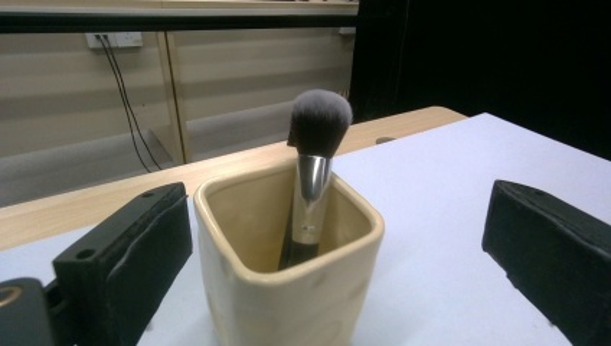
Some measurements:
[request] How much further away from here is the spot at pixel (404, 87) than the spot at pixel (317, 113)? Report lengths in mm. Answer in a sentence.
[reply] Taking the spot at pixel (317, 113) as the reference, the spot at pixel (404, 87) is farther away by 1293 mm.
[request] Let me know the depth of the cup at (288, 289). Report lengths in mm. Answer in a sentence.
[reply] As far as I can tell, the cup at (288, 289) is 127 mm from the camera.
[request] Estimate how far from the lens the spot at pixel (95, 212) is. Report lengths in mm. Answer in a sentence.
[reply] The z-distance from the camera to the spot at pixel (95, 212) is 325 mm.
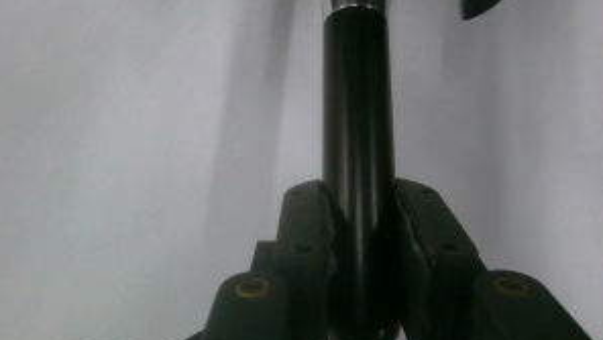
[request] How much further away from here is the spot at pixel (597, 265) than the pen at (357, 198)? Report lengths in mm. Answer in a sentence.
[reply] Taking the pen at (357, 198) as the reference, the spot at pixel (597, 265) is farther away by 62 mm.
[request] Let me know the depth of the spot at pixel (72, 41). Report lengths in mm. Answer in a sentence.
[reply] As far as I can tell, the spot at pixel (72, 41) is 155 mm from the camera.
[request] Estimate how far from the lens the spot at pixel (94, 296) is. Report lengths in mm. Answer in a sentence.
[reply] The z-distance from the camera to the spot at pixel (94, 296) is 132 mm.
